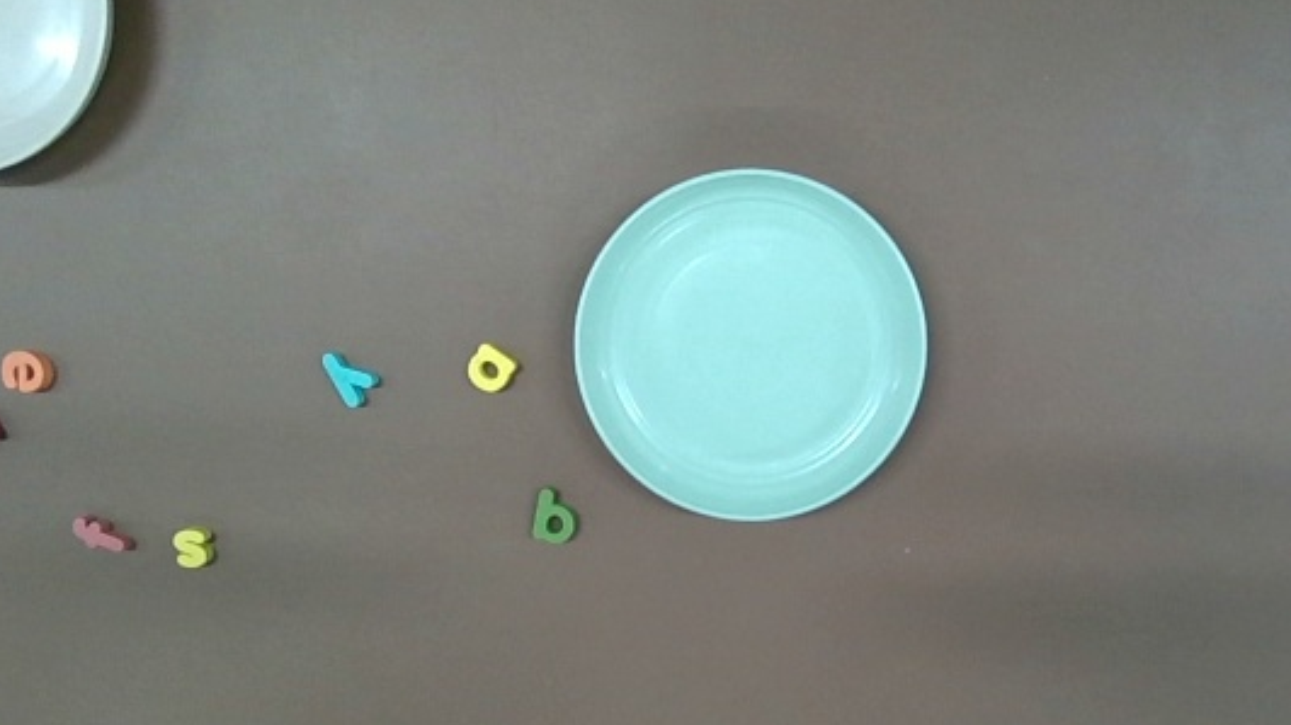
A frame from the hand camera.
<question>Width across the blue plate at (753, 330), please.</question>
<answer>19.8 centimetres</answer>
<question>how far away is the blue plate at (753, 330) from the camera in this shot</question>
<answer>54.6 centimetres</answer>
